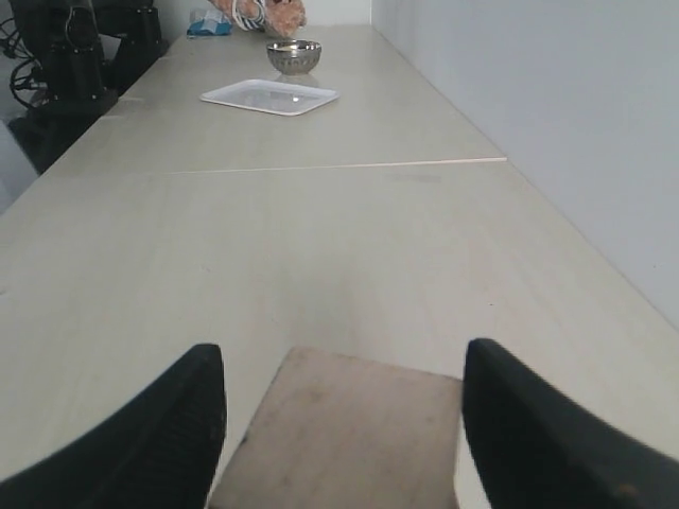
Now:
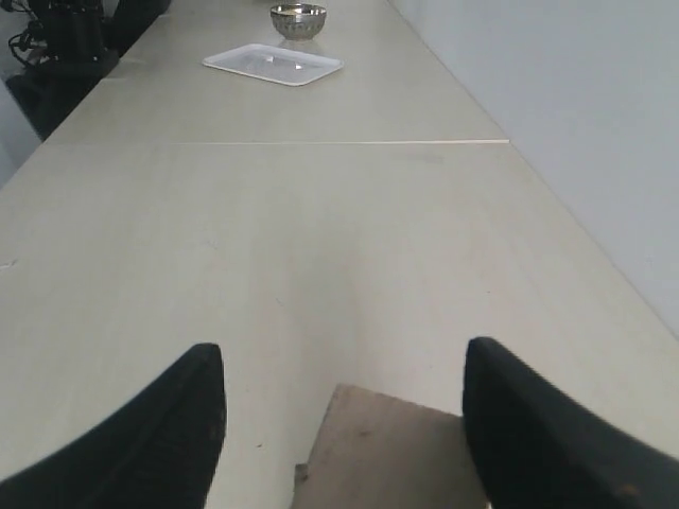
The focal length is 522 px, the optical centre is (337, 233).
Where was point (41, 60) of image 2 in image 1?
[43, 103]
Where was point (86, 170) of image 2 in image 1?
[82, 201]
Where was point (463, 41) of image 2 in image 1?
[455, 67]
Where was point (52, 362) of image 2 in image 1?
[39, 389]
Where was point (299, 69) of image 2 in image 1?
[296, 101]
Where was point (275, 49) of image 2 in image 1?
[272, 83]
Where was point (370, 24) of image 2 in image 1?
[365, 58]
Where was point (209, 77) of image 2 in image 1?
[206, 111]
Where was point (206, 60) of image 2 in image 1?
[203, 96]
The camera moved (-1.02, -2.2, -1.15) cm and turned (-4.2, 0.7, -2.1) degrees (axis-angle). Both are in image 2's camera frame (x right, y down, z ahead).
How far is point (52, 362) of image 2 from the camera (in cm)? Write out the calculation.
Same point in image 1: (39, 389)
Lens distortion: small
Corrected for the turn = (39, 389) rotated by (4.2, -0.7, 2.1) degrees = (31, 338)
Parallax in y = 338 - 362 = -24 px
Pixels from centre = 338 - 233 = 105 px
Depth = (focal length × move down - pixels from centre × move ahead) / parallax = (522 × (-2.2) - 105 × (-1.15)) / (-24) = (-1148.4 - (-120.75)) / (-24) = -1027.65 / (-24) = 42.8 cm
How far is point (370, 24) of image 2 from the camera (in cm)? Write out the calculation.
Same point in image 1: (365, 58)
Lens distortion: small
Corrected for the turn = (365, 58) rotated by (4.2, -0.7, 2.1) degrees = (367, 15)
Parallax in y = 15 - 24 = -9 px, too small to triangulate
Depth by eye ≈ 142.4 cm
